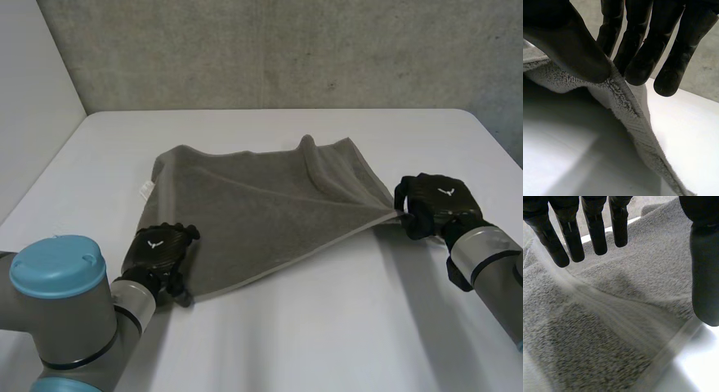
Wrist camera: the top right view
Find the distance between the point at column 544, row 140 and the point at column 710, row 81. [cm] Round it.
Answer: 61
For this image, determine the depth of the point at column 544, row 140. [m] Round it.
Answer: 0.23
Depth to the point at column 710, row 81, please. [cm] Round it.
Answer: 62
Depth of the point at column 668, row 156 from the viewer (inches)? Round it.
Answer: 12
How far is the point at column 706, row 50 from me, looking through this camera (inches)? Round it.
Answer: 23
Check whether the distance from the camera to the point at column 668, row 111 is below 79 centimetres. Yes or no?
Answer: Yes.
